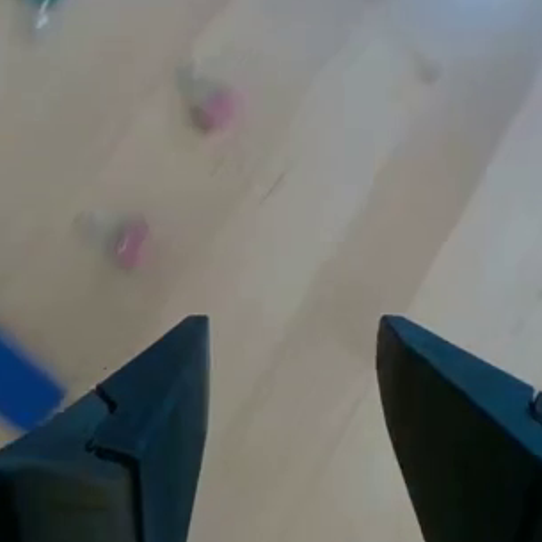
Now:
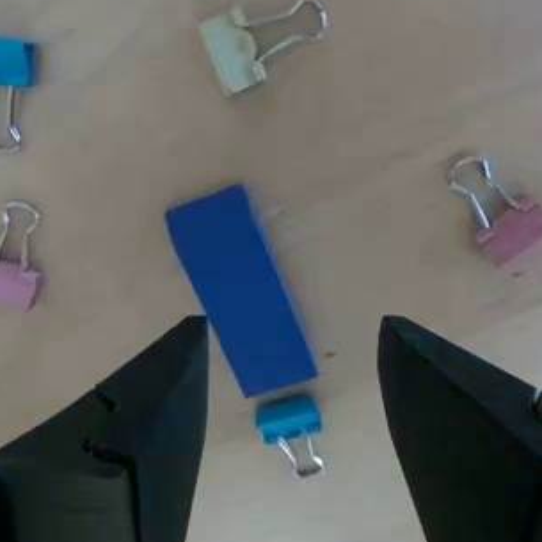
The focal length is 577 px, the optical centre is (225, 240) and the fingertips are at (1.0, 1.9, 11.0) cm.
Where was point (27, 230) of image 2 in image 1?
out of view
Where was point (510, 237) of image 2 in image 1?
[134, 245]
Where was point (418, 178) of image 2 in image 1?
[62, 237]
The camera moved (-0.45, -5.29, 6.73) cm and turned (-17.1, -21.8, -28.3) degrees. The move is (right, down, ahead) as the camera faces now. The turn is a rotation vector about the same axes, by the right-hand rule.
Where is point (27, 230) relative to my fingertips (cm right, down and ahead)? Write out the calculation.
Match in image 1: out of view, so can't triangulate
Depth ≈ 13.4 cm
Right of the camera = (x − centre x) × depth / focal length = (27 − 225) × 13.4 / 577 = -4.6 cm
Down from the camera = (y − centre y) × depth / focal length = (230 − 240) × 13.4 / 577 = -0.2 cm
Offset = (right, down, depth) − fingertips = (-4.6, -0.2, 13.4) − (1.0, 1.9, 11.0) = (-5.6, -2.1, 2.4) cm
Between the fingers? no
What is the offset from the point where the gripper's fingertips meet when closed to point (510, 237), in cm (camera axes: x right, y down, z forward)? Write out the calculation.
Match in image 1: (134, 245)
Lens distortion: small
Without the rotation = (134, 245) rotated by (17.1, 21.8, 28.3) degrees = (404, 81)
Shift in y = 81 − 237 = -156 px
Pixels from centre = 81 − 240 = -159 px
Depth = (focal length × move down − pixels from centre × move ahead) / shift = (577 × (-5.29) − (-159) × 6.73) / (-156) = (-3052.33 − (-1070.07)) / (-156) = -1982.26 / (-156) = 12.7 cm
Right of the camera = (x − centre x) × depth / focal length = (510 − 225) × 12.7 / 577 = 6.3 cm
Down from the camera = (y − centre y) × depth / focal length = (237 − 240) × 12.7 / 577 = -0.1 cm
Offset = (right, down, depth) − fingertips = (6.3, -0.1, 12.7) − (1.0, 1.9, 11.0) = (5.3, -2.0, 1.7) cm
Between the fingers? no
